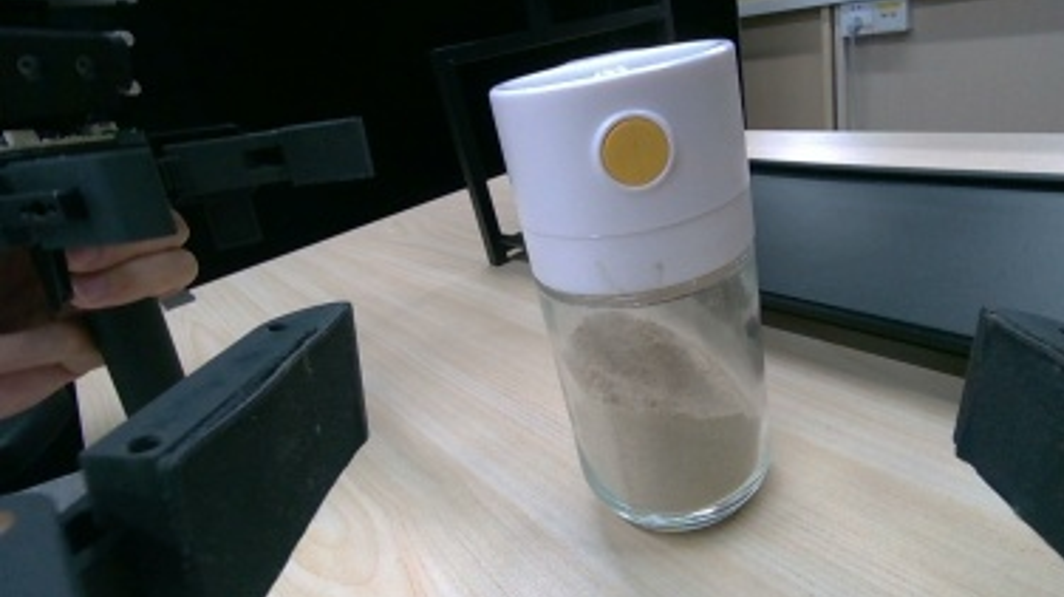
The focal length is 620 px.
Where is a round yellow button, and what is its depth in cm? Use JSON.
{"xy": [635, 148], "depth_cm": 14.8}
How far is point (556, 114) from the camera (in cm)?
14.9
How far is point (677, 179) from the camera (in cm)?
15.2
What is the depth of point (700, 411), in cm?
18.0
